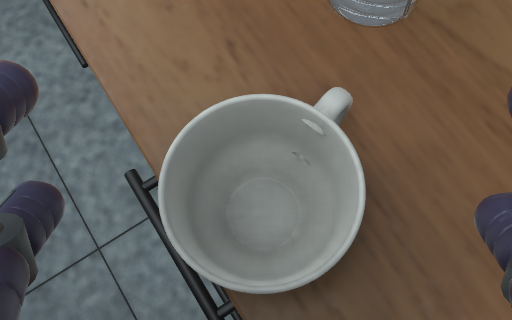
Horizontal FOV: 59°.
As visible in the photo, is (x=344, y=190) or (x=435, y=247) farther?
(x=435, y=247)

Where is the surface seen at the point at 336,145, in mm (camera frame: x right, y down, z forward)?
(36, -7, 206)

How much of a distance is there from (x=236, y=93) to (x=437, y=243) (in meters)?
0.14

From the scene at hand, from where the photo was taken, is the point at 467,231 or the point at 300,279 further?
the point at 467,231

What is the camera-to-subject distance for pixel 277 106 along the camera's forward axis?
21.0 cm

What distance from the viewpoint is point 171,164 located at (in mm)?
200

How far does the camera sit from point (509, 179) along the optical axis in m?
0.25

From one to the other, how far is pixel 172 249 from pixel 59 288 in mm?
791

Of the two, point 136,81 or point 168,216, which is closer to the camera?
point 168,216

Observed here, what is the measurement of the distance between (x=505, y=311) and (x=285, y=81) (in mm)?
172

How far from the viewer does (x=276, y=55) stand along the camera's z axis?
283 millimetres

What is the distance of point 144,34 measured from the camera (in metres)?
0.29

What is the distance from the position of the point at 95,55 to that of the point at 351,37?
0.530 ft

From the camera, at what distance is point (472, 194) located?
25.2 cm

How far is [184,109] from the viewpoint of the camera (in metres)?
0.27

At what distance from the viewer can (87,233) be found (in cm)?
108.1

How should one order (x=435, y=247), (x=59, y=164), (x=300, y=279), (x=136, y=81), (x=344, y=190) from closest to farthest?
(x=300, y=279)
(x=344, y=190)
(x=435, y=247)
(x=136, y=81)
(x=59, y=164)

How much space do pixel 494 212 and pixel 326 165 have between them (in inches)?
3.49

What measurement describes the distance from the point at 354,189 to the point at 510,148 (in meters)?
0.12

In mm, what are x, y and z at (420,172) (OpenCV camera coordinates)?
(93, 7, 257)

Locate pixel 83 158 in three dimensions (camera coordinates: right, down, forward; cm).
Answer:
(-43.3, -0.4, 114.1)

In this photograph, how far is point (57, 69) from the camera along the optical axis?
1224mm

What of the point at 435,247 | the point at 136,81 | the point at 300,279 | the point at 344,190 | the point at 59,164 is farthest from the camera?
the point at 59,164
